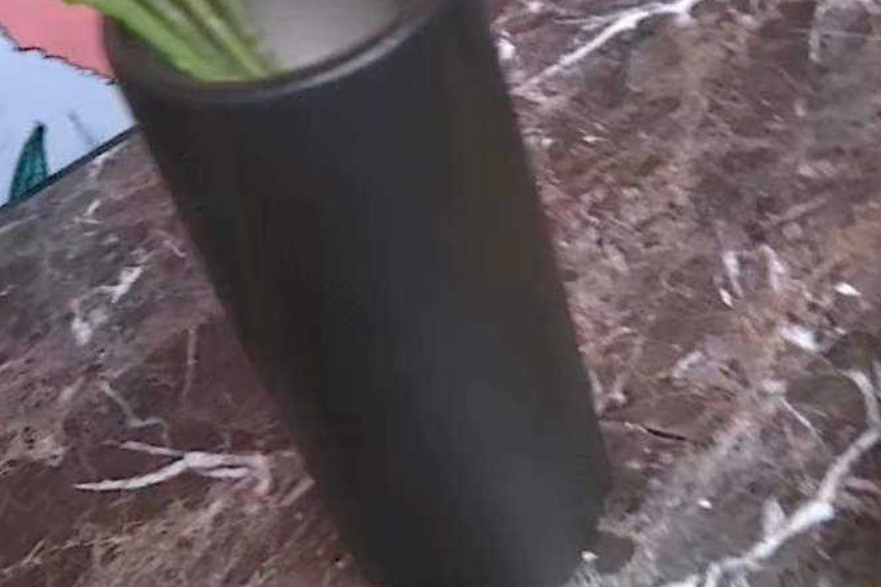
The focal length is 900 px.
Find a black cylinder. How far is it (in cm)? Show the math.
Location: (377, 278)
Endpoints: (225, 312), (534, 179)
Size in the image = √((534 − 225)² + (312 − 179)²) = 336 px
Actual size ≈ 7.5 cm
Depth = focal length × actual size / size in the image = 900 × 7.5 / 336 = 20.1 cm
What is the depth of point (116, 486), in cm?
36.3
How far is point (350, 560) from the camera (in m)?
0.333
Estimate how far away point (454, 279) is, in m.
0.200
